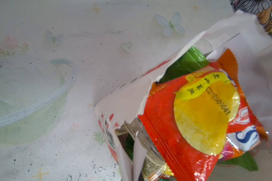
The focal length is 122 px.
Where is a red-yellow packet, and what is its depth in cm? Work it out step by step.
Location: (198, 120)
Opposite edges: (158, 150), (246, 101)
Size in pixels = sqrt((246 - 158)^2 + (150 - 101)^2) = 101 px
Real size ≈ 8.6 cm
Depth = focal length * real size / size in pixels = 122 * 8.6 / 101 = 10.4 cm
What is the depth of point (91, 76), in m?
0.33
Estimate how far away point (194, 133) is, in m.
0.09
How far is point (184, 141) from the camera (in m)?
0.09
